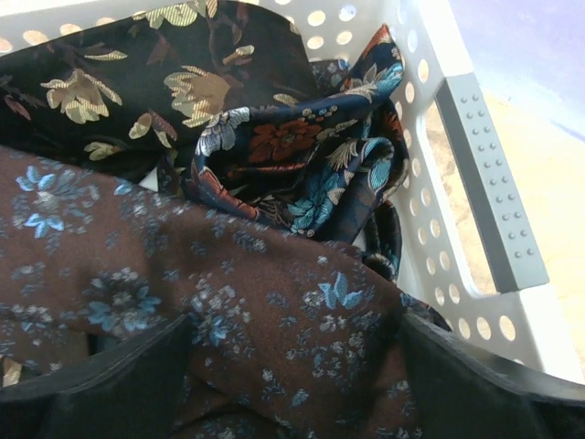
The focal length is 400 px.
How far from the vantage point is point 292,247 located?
129 mm

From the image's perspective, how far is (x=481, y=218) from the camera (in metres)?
0.14

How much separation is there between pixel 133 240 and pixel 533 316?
5.18 inches

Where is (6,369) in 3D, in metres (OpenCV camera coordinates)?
(-0.129, 0.068, 0.179)

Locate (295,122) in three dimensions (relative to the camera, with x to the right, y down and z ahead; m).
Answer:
(0.001, -0.037, 0.152)

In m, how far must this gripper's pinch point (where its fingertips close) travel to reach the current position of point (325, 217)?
0.04

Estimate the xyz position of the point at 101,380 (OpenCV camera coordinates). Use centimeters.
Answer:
(-3.8, 3.2, 7.9)

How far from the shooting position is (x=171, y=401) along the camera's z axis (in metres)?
0.12

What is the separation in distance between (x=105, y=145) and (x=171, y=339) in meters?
0.11

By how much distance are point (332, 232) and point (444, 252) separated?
0.05 metres

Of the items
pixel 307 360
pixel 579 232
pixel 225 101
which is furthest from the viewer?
pixel 579 232

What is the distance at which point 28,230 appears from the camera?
0.440ft

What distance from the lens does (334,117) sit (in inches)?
6.16

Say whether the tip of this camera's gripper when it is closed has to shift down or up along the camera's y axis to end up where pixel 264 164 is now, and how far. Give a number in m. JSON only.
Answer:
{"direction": "up", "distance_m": 0.061}

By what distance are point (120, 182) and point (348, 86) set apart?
11.5cm

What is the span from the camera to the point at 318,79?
192 millimetres

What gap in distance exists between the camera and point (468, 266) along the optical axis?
6.26 inches

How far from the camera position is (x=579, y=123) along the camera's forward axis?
22.9 cm

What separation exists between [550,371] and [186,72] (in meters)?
0.17

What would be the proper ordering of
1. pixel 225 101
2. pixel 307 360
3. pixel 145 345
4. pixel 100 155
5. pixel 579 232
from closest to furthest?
pixel 145 345, pixel 307 360, pixel 225 101, pixel 100 155, pixel 579 232

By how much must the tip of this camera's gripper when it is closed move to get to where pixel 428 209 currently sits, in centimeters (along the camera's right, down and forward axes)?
(6.0, -4.2, 3.1)

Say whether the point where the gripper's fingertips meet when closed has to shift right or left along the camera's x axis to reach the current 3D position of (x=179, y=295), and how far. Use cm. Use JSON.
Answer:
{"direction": "left", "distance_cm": 3.9}

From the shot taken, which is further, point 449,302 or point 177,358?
point 449,302

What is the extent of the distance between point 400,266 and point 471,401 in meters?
0.12

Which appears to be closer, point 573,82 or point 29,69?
point 29,69

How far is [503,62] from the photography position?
237mm

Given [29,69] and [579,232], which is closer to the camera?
[29,69]
